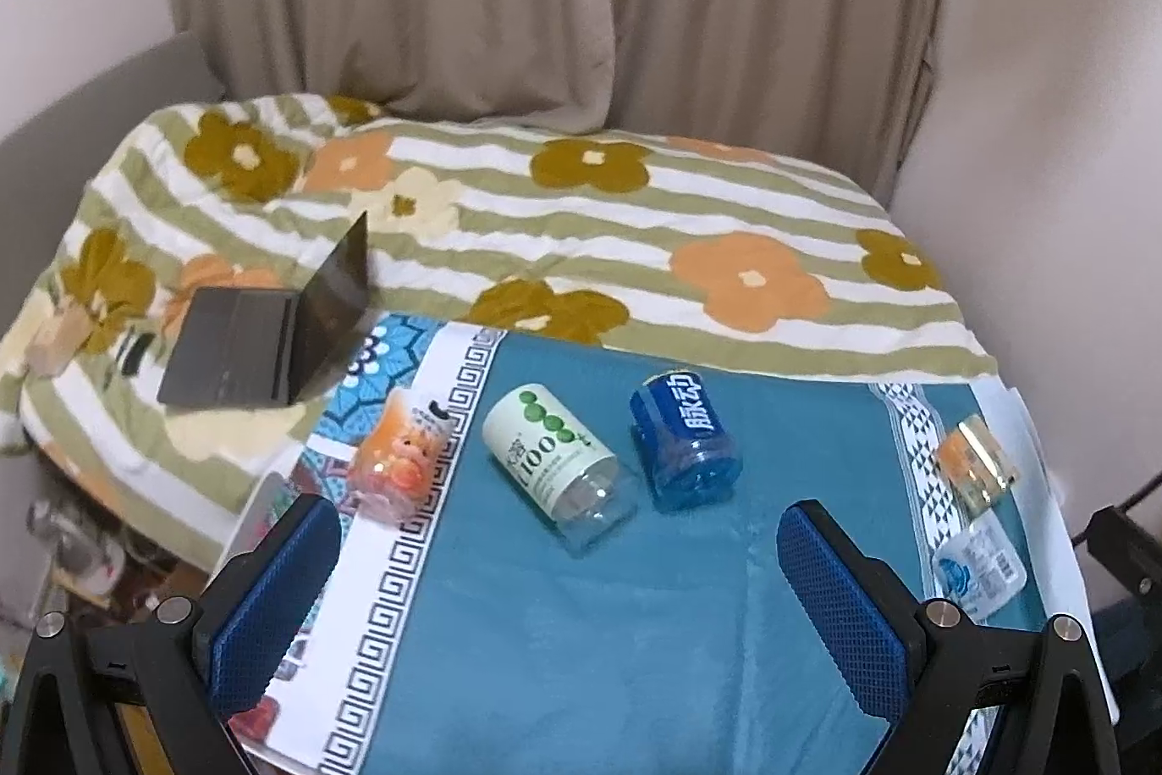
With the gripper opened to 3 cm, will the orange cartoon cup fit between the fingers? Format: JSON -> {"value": false}
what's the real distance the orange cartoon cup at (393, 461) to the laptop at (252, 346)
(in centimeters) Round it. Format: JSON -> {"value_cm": 55}
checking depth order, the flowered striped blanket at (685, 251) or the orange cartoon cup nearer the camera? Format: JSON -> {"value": "orange cartoon cup"}
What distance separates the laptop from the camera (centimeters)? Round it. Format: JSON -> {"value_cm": 73}
